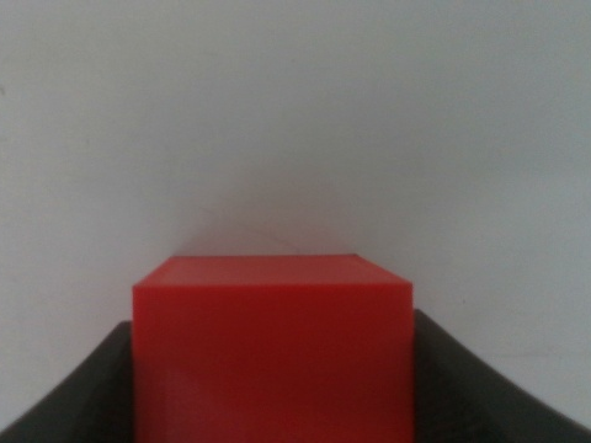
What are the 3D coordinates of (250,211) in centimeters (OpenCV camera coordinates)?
(-1.2, -0.3, 14.8)

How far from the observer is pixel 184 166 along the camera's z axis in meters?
0.14

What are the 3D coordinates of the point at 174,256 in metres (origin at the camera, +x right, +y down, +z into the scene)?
(-0.032, 0.009, 0.147)

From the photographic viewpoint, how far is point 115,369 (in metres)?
0.09

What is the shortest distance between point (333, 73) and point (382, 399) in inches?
3.30

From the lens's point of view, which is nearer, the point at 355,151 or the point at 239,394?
the point at 239,394

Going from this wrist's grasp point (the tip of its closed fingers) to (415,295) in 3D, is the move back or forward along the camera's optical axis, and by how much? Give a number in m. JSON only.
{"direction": "forward", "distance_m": 0.034}

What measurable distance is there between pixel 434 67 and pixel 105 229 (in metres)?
0.10

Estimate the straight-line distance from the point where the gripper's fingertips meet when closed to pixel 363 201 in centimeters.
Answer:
5.1

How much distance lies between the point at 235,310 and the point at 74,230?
0.217ft

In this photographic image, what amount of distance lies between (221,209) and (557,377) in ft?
0.34

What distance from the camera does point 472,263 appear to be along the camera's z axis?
15.3cm

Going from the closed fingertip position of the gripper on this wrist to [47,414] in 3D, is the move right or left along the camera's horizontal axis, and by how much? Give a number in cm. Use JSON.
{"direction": "left", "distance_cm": 3.4}

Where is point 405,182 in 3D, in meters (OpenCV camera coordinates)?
(0.029, -0.010, 0.150)

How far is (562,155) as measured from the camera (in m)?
0.15

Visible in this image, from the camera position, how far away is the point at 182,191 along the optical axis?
0.479ft

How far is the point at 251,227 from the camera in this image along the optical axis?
148 millimetres

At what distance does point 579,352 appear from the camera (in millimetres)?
157

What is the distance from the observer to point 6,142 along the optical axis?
14.2cm

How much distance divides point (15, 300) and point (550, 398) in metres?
0.15

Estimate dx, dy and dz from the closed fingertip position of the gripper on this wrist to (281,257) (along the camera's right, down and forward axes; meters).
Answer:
(-0.001, -0.020, 0.028)

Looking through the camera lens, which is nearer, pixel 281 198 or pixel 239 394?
pixel 239 394

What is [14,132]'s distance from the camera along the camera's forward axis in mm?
141

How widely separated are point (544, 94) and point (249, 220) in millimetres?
85
